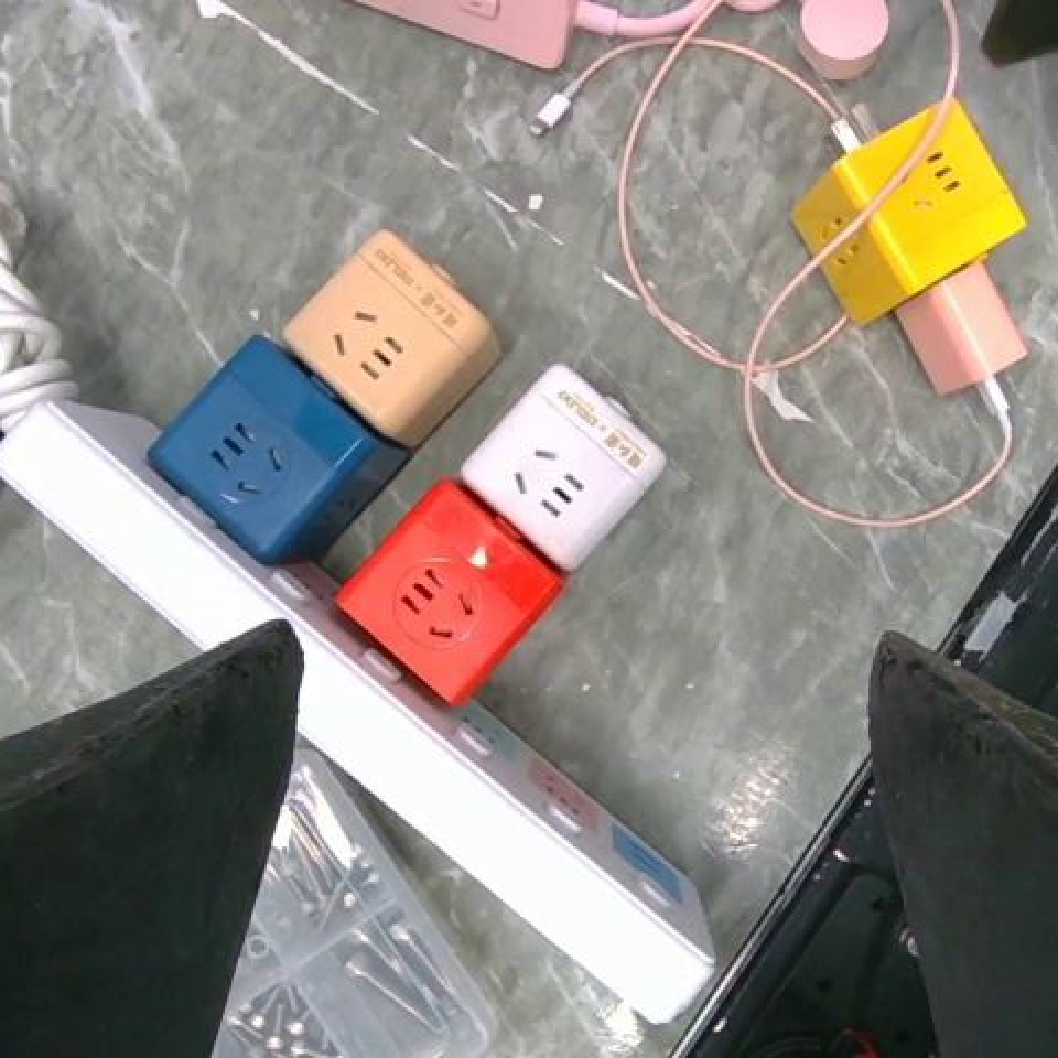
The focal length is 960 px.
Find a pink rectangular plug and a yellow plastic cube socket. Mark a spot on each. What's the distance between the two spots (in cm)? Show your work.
Pink rectangular plug: pixel (959, 325), depth ≈ 37.1 cm
Yellow plastic cube socket: pixel (946, 214), depth ≈ 36.0 cm
Offset across the image ≈ 4.1 cm
Depth offset = 37.1 - 36.0 = 1.1 cm
Total distance = √(offset across the image² + depth offset²) = √(4.1² + 1.1²) = 4.2 cm
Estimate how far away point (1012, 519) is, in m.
0.421
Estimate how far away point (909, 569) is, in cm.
41.6
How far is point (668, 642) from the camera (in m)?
0.406
